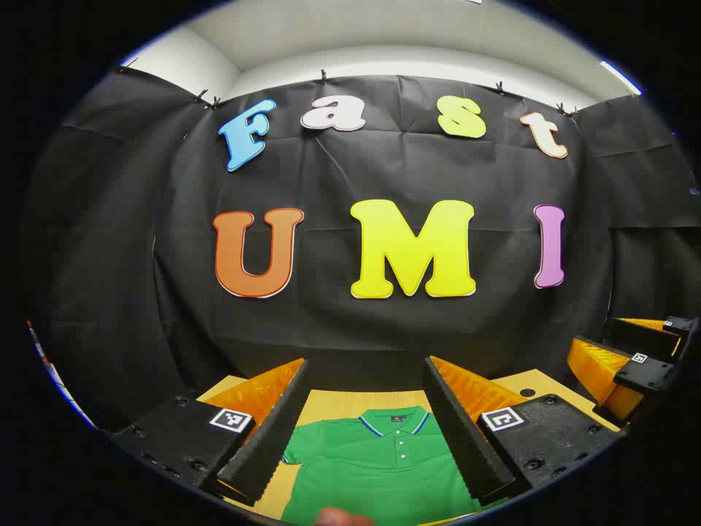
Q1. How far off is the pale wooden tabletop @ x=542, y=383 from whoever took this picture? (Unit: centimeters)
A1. 43.1cm

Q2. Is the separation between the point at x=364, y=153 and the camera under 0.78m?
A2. yep

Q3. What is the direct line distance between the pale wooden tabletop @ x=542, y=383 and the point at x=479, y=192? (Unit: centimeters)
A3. 69.0cm

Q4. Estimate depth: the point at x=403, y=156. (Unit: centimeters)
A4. 57.9cm

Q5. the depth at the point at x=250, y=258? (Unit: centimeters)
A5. 60.2cm

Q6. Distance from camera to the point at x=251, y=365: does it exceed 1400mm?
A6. nope

